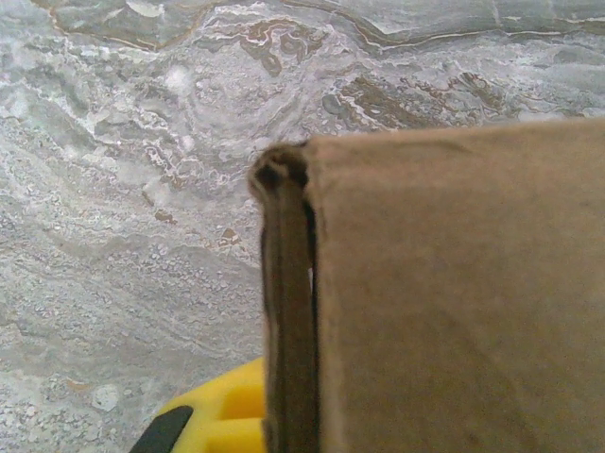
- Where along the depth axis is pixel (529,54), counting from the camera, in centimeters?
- 23.3 cm
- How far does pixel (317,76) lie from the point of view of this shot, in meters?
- 0.222 m
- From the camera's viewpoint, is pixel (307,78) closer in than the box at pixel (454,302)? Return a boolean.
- false
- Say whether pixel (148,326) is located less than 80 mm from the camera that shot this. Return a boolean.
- false
